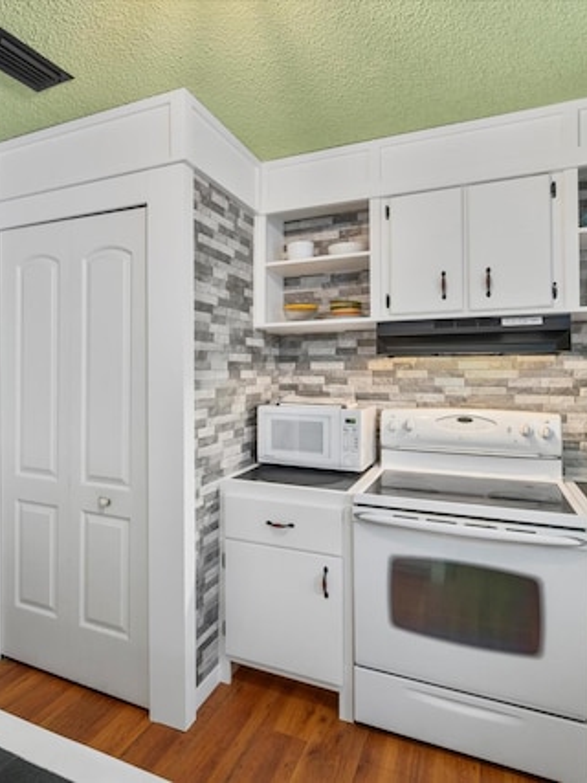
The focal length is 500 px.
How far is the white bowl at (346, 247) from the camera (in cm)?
240.5
